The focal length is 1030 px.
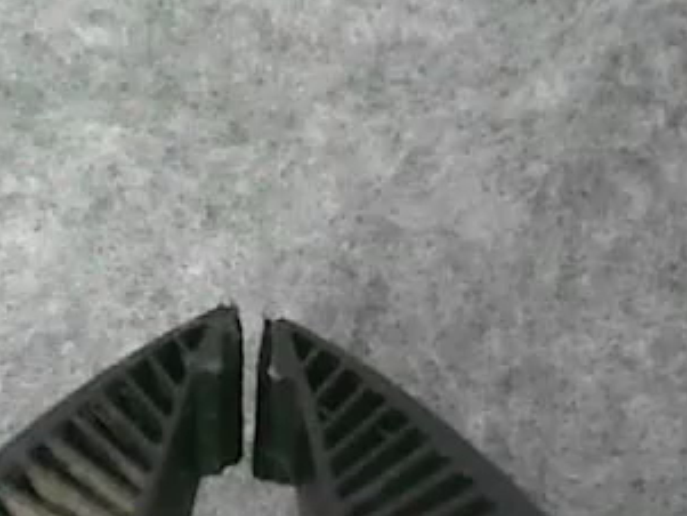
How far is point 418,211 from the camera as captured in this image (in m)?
0.142

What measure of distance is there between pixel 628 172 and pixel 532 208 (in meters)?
0.014

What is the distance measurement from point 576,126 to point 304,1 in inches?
1.65

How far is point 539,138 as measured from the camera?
14.3 cm

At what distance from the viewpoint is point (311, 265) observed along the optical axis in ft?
0.464

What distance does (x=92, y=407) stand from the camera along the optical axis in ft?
0.363

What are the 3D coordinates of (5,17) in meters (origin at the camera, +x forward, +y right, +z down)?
(0.141, -0.047, -0.034)

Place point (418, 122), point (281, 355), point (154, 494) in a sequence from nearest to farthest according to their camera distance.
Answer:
point (154, 494) < point (281, 355) < point (418, 122)

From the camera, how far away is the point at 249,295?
14.1 centimetres

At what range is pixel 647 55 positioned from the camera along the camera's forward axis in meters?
0.143

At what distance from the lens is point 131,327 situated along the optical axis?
14.1 cm

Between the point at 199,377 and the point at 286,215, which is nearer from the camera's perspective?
the point at 199,377

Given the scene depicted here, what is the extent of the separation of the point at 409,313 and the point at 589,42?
0.150ft

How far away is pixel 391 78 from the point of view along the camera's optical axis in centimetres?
14.3

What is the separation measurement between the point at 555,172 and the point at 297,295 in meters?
0.040

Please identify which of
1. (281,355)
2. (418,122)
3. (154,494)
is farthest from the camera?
(418,122)

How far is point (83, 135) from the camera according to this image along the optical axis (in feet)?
0.463

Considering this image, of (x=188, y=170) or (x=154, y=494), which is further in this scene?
(x=188, y=170)

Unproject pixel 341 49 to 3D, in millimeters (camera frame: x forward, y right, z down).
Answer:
(143, 0, -29)

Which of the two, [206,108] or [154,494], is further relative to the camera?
[206,108]

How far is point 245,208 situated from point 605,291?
0.051 m

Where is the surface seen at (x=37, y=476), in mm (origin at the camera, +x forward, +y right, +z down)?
(99, -29, 21)

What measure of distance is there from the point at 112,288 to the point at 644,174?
0.075 m
